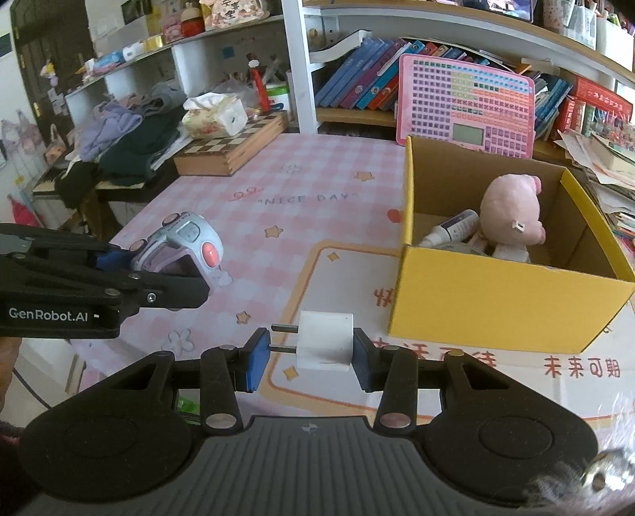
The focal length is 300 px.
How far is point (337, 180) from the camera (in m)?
0.497
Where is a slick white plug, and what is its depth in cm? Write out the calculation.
Position in the image: (325, 341)
Endpoints: (311, 369), (313, 311)
Size in the image = sqrt((313 - 311)^2 + (369 - 311)^2) = 58 px
Actual size ≈ 2.7 cm
Depth = focal length * actual size / size in the image = 300 * 2.7 / 58 = 14.0 cm
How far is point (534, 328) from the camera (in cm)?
21.1
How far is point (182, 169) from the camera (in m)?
0.579
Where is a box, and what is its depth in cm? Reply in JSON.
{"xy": [496, 302], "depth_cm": 20.2}
